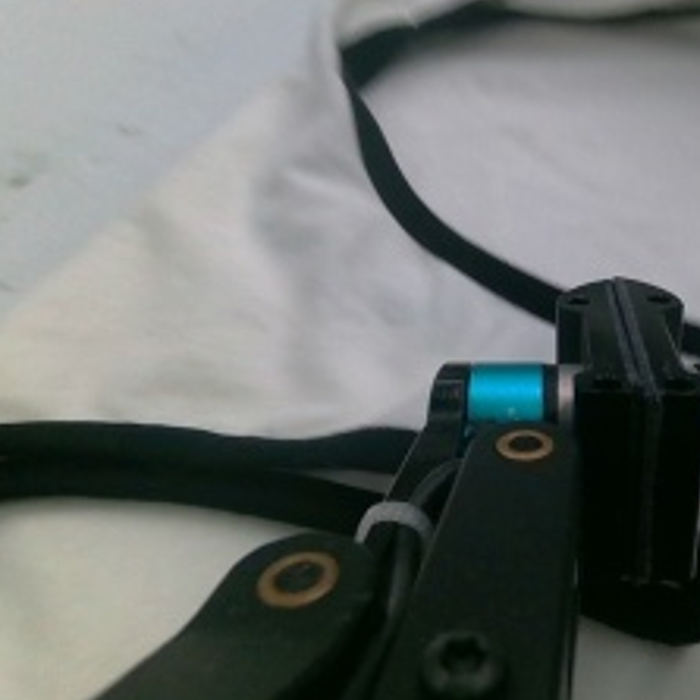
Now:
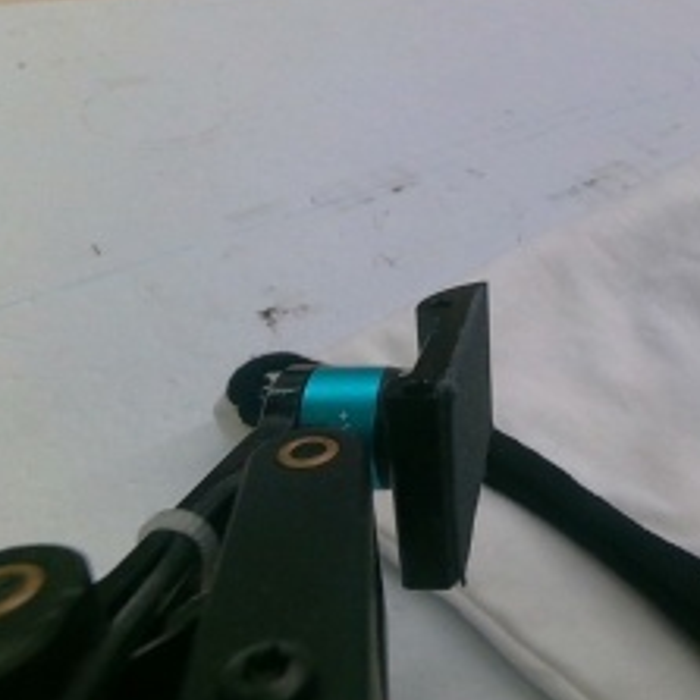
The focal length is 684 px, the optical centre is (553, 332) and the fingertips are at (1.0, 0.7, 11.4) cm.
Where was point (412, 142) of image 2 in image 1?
[44, 110]
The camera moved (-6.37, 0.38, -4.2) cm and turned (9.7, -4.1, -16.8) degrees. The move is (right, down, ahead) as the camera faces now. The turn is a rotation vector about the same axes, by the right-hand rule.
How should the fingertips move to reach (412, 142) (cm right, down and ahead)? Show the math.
Match in image 1: (44, 110)
Lens distortion: small
With the camera's turn undone = (44, 110) rotated by (-9.7, 4.1, 16.8) degrees = (200, 122)
Shift in x = 200 - 412 = -212 px
Pixels from centre = 200 - 553 = -353 px
Depth = (focal length * move right - pixels from centre * move ahead) / shift = (684 * (-6.37) - (-353) * (-4.2)) / (-212) = (-4357.08 - 1482.6) / (-212) = -5839.68 / (-212) = 27.5 cm
Right of the camera = (x - centre x) * depth / focal length = (412 - 553) * 27.5 / 684 = -5.7 cm
Down from the camera = (y - centre y) * depth / focal length = (142 - 332) * 27.5 / 684 = -7.6 cm
Offset = (right, down, depth) - fingertips = (-5.7, -7.6, 27.5) - (1.0, 0.7, 11.4) = (-6.7, -8.3, 16.1) cm
Between the fingers? no
